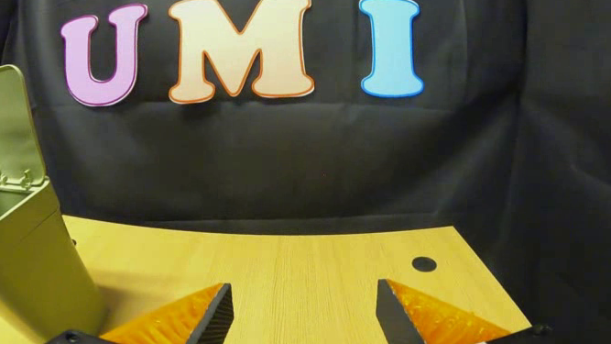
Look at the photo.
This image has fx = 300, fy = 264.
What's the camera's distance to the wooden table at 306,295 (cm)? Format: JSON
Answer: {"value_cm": 52.0}
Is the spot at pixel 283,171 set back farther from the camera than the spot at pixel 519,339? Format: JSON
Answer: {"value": true}
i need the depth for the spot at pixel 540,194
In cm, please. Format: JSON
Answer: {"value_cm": 65.4}
